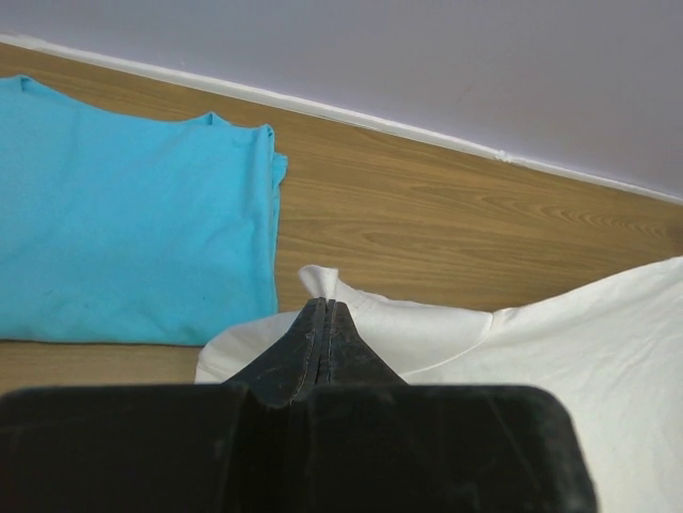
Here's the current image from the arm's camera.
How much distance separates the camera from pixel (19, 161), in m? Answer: Pixel (19, 161) sits about 0.315 m away.
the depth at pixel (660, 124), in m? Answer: It's 0.524 m away.
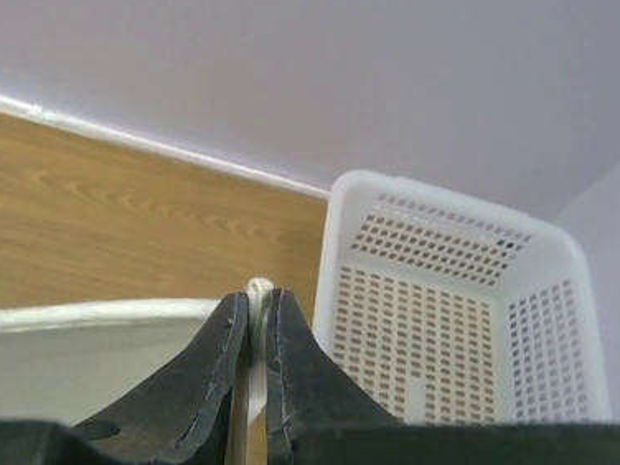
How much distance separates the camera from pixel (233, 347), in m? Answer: Pixel (233, 347) sits about 0.107 m away.
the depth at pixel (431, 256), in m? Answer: It's 0.669 m away.
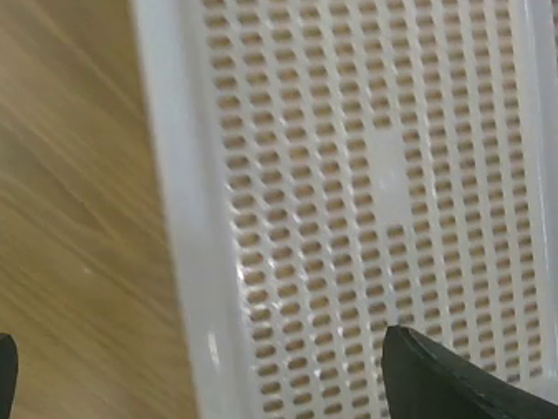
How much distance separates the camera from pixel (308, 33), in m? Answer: Pixel (308, 33) sits about 0.342 m away.
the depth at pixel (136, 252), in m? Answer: It's 0.316 m away.
